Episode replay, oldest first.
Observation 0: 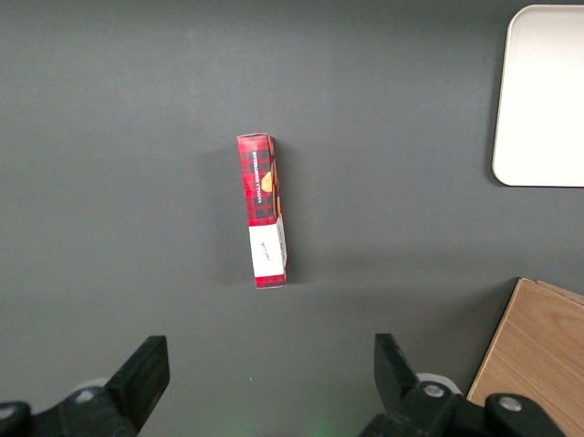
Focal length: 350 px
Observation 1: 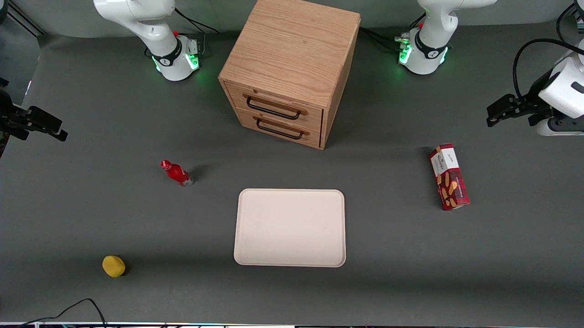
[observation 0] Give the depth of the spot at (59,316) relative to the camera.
61.4 cm
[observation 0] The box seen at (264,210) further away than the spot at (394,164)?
No
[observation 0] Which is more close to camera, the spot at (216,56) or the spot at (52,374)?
The spot at (216,56)
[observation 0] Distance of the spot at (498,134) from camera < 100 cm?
Yes
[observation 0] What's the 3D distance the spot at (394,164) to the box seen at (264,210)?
23.3 cm
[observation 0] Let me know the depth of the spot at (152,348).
13.3 cm
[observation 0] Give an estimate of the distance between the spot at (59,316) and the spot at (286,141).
49.8 cm
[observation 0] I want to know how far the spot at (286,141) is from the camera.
56.2 cm
